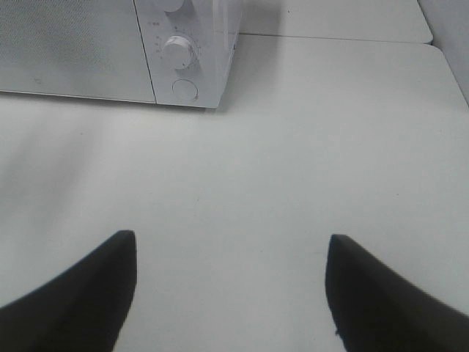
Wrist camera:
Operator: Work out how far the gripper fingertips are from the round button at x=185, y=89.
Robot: 0.40 metres
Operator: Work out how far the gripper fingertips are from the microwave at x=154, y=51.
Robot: 0.38 metres
